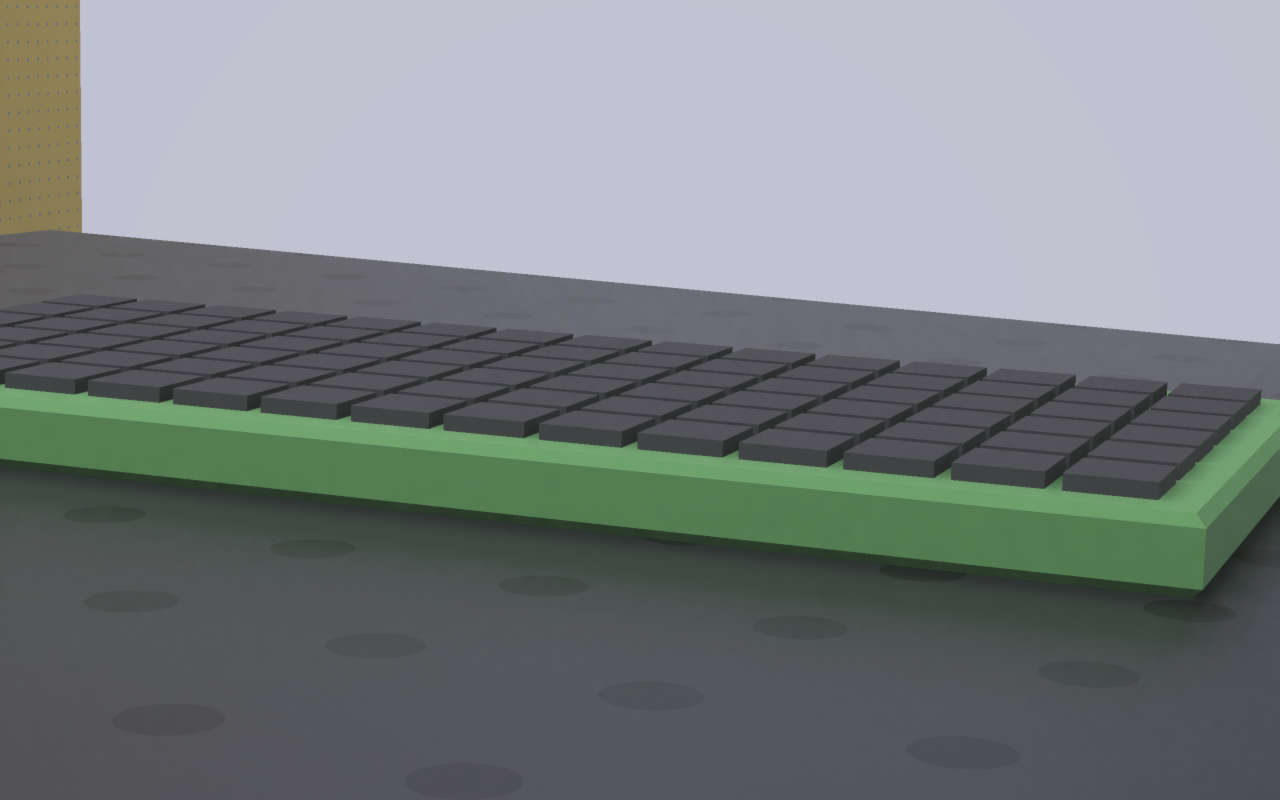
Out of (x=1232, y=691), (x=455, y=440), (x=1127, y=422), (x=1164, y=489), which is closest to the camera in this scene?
(x=1232, y=691)

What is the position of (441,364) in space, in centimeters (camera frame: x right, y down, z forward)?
(-4.1, -0.7, 53.3)

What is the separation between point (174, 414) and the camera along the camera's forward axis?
19.00 inches

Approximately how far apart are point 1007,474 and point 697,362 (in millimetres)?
126

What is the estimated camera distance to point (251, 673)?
358 mm

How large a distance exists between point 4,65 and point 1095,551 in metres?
4.795

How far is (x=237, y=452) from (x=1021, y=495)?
146 millimetres

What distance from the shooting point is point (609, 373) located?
524 millimetres

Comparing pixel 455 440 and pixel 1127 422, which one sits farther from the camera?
pixel 1127 422

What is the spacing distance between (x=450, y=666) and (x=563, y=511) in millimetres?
92

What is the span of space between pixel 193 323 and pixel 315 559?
0.166m

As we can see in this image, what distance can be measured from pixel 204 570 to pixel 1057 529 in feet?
0.454

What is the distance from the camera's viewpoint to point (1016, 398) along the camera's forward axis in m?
0.509

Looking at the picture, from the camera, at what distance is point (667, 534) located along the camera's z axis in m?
0.448

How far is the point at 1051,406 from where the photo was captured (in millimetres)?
497

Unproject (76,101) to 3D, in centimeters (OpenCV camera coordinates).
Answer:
(-113.9, -60.3, 523.1)

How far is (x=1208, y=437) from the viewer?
46.7 centimetres

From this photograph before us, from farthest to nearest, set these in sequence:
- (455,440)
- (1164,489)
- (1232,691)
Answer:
(455,440)
(1164,489)
(1232,691)

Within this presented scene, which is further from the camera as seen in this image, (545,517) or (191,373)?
(191,373)

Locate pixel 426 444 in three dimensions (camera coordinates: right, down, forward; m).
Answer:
(-0.038, 0.008, 0.463)

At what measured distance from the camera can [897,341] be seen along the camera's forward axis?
2.318 ft

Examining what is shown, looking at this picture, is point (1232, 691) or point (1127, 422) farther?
point (1127, 422)

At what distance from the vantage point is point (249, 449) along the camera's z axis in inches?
18.73
